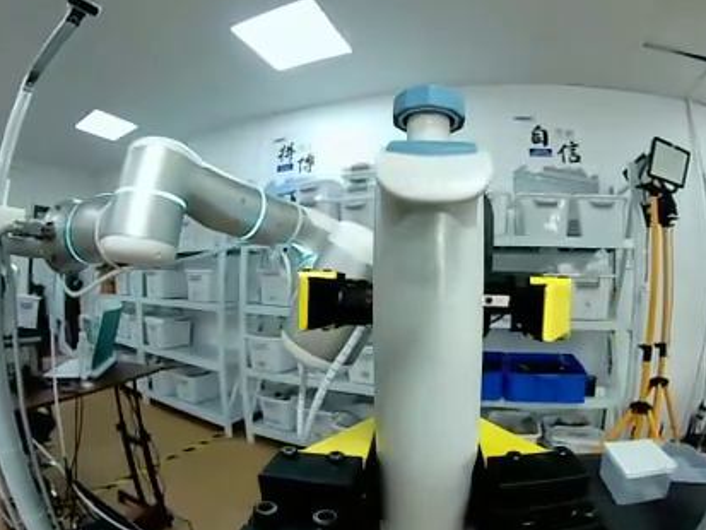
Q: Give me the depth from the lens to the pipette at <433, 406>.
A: roughly 6.8 centimeters
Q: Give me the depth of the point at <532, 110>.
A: roughly 216.8 centimeters
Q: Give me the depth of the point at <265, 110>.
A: roughly 300.4 centimeters
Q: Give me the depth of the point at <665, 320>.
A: roughly 139.8 centimeters
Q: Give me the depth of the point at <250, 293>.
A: roughly 263.1 centimeters
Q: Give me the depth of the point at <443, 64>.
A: roughly 216.4 centimeters
